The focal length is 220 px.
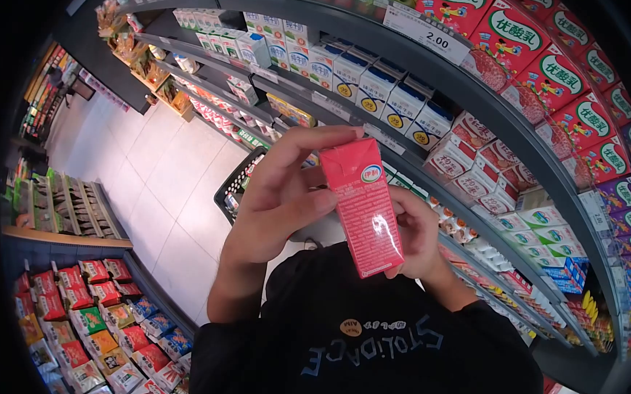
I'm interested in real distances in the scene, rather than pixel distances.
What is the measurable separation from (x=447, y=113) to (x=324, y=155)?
0.341 m

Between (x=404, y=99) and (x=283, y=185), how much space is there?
31.1 cm

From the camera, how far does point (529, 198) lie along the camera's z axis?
0.269 metres

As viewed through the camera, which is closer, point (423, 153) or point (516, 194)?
point (516, 194)

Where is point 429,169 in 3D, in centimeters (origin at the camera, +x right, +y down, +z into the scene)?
(23.7, -6.1, 42.4)

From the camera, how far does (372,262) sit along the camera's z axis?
16.6 centimetres

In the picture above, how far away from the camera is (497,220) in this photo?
0.359 m

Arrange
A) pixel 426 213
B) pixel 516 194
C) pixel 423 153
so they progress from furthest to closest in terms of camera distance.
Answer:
pixel 423 153 > pixel 516 194 > pixel 426 213

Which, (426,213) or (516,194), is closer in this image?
(426,213)

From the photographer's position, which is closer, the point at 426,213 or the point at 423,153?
the point at 426,213

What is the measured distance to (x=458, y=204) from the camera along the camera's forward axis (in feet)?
1.425

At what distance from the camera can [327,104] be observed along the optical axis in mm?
460

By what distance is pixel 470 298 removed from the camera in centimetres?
28.4

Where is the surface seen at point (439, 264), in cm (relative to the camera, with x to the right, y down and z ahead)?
(15.2, 8.3, 23.5)

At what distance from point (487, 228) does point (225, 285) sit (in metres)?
0.558

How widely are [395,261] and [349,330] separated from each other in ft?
0.372

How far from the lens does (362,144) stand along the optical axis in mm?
144

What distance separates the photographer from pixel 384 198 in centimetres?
15.3

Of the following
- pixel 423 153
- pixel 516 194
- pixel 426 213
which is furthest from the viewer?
pixel 423 153

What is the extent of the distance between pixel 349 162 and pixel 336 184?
18mm

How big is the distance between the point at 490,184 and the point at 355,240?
335 millimetres

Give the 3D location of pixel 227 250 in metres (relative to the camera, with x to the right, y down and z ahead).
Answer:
(-0.088, 0.051, 0.203)

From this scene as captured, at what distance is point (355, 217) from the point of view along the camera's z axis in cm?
15.5
